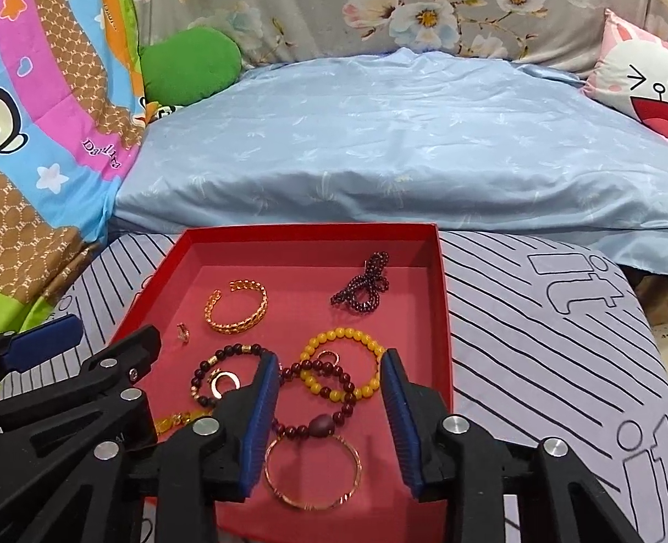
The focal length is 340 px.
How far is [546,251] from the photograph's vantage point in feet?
0.994

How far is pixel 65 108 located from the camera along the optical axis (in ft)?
1.515

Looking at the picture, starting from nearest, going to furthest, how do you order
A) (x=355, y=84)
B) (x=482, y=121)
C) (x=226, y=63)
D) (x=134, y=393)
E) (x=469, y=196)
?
(x=134, y=393), (x=469, y=196), (x=482, y=121), (x=355, y=84), (x=226, y=63)

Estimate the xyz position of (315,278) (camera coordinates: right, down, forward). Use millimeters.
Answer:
(-17, 6, 311)

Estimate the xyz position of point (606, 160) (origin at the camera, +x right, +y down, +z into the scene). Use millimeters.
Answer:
(425, -174, 383)

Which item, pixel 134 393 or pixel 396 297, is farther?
pixel 396 297

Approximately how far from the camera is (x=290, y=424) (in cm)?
21.1

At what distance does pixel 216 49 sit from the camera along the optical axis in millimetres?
887

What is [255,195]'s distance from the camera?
1.402 feet

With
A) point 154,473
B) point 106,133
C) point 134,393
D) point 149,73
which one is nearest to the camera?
point 154,473

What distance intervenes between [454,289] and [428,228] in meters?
0.058

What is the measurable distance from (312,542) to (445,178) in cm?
37.9

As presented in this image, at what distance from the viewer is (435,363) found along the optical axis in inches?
8.86

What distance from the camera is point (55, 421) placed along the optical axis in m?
0.063

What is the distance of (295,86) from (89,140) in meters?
0.530

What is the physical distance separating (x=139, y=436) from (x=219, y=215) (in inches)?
15.93

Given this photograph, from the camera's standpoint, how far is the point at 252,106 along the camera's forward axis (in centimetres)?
69.1

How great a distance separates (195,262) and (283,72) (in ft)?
2.811

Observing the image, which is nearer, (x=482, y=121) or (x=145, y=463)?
(x=145, y=463)

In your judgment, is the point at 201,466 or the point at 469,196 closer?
the point at 201,466

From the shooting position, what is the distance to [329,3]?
822 mm

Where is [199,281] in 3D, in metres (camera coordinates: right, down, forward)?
(-0.137, 0.010, 0.329)

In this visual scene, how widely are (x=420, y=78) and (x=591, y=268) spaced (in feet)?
2.133
